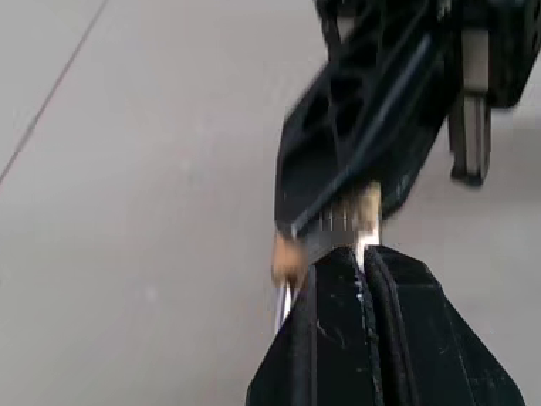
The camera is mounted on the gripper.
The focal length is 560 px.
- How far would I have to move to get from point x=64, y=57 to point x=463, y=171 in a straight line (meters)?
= 0.327
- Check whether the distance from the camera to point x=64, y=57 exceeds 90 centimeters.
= no
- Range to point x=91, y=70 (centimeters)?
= 40.2
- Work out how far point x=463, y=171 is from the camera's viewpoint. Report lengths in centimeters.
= 18.3
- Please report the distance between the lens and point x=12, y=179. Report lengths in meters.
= 0.321
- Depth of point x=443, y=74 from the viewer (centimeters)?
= 14.1
